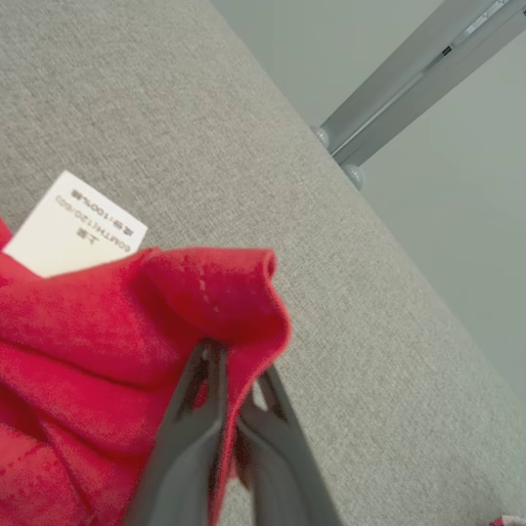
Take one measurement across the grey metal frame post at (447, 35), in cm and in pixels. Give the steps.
Real size ~ 7.4 cm
Opposite edges: (429, 16), (476, 67)
Size in the image = sqrt((476 - 429)**2 + (67 - 16)**2) = 69 px
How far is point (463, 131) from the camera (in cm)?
53.5
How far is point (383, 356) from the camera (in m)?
0.228
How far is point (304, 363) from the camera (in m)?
0.191
